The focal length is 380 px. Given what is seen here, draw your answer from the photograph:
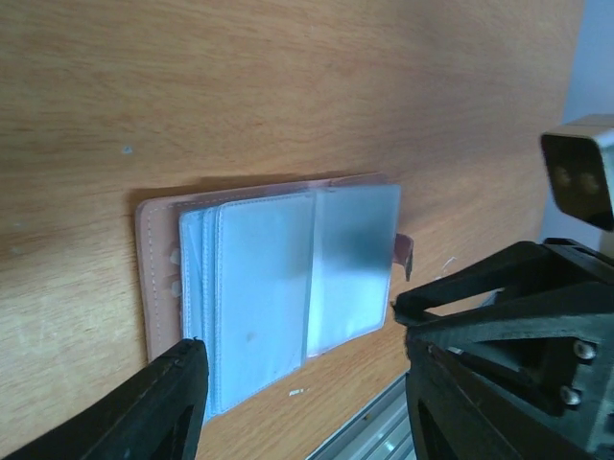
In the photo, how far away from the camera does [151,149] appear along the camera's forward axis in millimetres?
130

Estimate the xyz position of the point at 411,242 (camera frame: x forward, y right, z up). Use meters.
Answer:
(0.231, 0.066, -0.010)

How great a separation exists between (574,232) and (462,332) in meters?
0.591

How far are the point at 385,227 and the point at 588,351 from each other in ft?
0.362

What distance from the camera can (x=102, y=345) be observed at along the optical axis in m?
0.131

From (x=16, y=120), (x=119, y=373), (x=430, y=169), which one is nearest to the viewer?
(x=16, y=120)

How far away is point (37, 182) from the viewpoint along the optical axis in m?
0.108

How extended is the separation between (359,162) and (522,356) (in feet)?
0.431

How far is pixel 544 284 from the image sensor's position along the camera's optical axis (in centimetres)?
18.3

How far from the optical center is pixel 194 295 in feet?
0.461

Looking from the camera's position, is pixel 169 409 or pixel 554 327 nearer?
pixel 169 409

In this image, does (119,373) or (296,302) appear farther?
(296,302)

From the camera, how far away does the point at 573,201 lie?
0.168 metres

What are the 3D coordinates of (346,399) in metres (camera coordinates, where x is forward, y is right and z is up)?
(0.264, 0.030, -0.122)

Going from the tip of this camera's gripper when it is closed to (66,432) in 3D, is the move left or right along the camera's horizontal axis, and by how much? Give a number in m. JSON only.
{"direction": "left", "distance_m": 0.035}

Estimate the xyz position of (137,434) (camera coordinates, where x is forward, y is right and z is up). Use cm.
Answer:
(6.4, -2.8, -3.5)

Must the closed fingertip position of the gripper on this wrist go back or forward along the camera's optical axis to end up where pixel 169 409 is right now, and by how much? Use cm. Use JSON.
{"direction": "back", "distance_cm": 1.9}

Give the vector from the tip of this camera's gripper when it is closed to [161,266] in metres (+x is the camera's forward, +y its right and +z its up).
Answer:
(0.042, -0.053, 0.019)

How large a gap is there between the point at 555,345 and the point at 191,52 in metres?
0.181

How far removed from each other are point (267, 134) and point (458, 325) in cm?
11.4

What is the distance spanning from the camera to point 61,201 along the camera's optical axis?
0.372 feet

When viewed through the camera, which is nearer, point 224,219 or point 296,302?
point 224,219

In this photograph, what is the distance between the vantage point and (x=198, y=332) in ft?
0.483

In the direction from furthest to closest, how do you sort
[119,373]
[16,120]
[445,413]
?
[119,373]
[16,120]
[445,413]

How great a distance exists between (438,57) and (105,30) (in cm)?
22.1

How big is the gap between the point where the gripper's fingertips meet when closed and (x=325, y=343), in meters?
0.120

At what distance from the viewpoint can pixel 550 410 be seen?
0.149 meters
